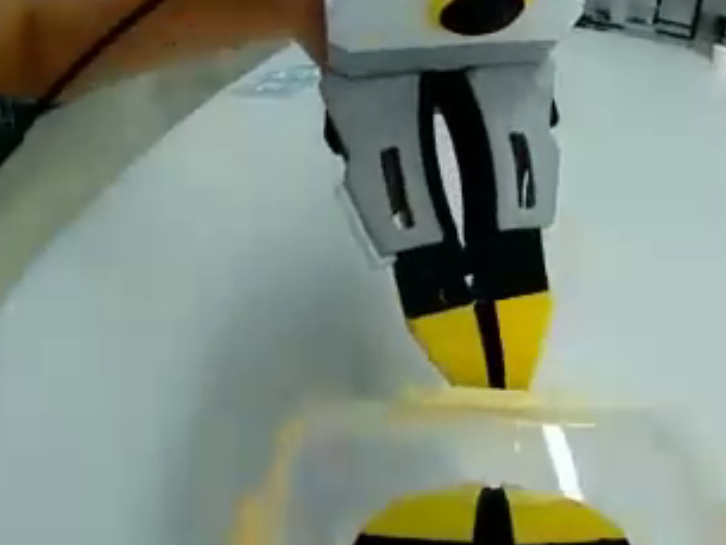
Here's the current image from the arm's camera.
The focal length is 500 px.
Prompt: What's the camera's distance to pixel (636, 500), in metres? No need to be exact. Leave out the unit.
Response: 0.19

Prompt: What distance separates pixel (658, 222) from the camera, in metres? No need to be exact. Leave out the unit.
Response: 0.39

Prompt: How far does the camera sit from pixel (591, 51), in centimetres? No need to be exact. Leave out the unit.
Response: 108

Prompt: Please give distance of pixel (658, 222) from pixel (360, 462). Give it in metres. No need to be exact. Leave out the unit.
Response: 0.34

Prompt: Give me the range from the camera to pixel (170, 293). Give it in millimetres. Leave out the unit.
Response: 337

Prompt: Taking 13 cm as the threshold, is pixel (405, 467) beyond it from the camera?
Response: Yes.

